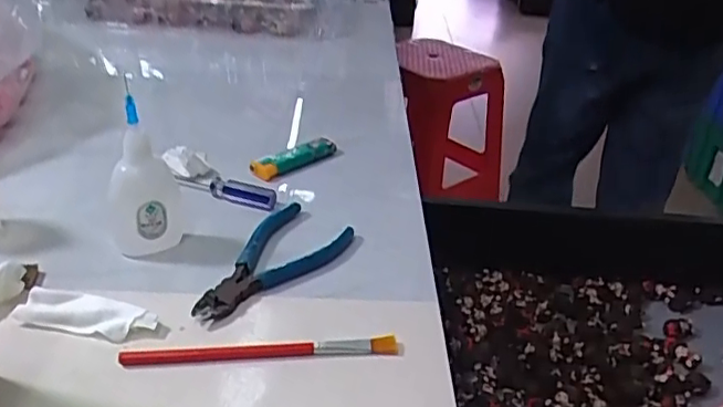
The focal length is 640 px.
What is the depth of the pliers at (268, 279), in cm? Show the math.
Edges: (190, 313), (353, 228)
Real size across the line of sight ≈ 11.6 cm
Size in the image = sqrt((353 - 190)^2 + (313 - 228)^2) = 184 px
Depth = focal length * real size / size in the image = 640 * 11.6 / 184 = 40.3 cm
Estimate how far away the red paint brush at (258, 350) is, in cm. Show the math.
Edges: (117, 357), (399, 344)
Real size across the line of sight ≈ 14.8 cm
Size in the image = sqrt((399 - 117)^2 + (357 - 344)^2) = 282 px
Depth = focal length * real size / size in the image = 640 * 14.8 / 282 = 33.6 cm
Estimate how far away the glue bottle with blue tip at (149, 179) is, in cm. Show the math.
Edges: (125, 76), (149, 255)
Real size across the line of sight ≈ 11.3 cm
Size in the image = sqrt((149 - 125)^2 + (255 - 76)^2) = 181 px
Depth = focal length * real size / size in the image = 640 * 11.3 / 181 = 40.0 cm
